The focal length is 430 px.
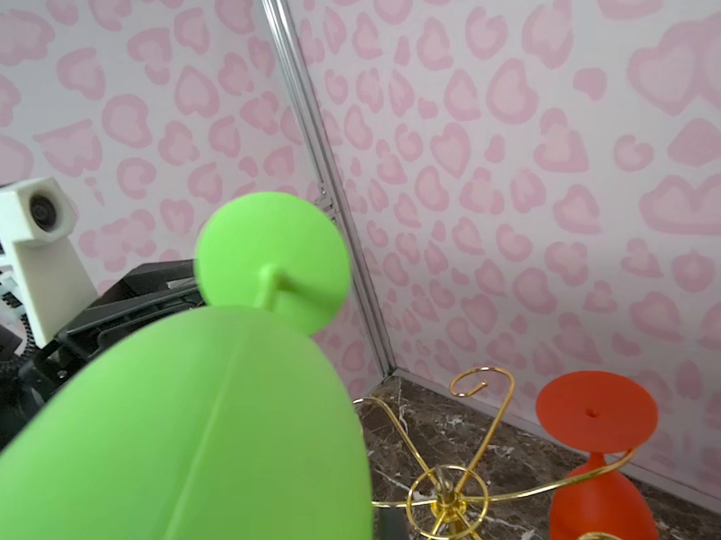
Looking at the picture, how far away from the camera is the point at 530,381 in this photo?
2.353ft

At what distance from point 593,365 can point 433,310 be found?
0.982 feet

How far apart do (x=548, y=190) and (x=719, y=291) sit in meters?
0.214

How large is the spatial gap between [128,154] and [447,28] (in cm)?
49.8

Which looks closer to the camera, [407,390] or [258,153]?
[258,153]

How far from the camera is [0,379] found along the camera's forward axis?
0.270m

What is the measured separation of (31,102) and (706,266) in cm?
85.8

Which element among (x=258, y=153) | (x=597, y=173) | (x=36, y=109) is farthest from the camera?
(x=258, y=153)

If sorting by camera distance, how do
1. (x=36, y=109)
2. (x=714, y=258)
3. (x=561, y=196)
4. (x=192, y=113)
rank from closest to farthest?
(x=714, y=258)
(x=561, y=196)
(x=36, y=109)
(x=192, y=113)

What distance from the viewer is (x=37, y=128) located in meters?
0.603

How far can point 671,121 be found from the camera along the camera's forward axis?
0.433 metres

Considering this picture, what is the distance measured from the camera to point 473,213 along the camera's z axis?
66.4 centimetres

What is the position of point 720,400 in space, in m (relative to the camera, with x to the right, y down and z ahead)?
(0.433, 0.148, 0.498)

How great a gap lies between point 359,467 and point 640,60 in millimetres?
509

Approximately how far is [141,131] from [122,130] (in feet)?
0.088

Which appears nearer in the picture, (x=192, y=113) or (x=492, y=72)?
(x=492, y=72)

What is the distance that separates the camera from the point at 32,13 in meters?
0.590

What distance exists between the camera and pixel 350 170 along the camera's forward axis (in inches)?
33.06

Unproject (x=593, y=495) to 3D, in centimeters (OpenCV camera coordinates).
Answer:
(17.5, 15.9, 31.2)

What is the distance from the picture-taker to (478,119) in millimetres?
595

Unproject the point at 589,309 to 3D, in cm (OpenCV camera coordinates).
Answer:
(31.7, 5.2, 58.1)

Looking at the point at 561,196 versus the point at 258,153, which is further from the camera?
the point at 258,153

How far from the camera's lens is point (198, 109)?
28.66 inches
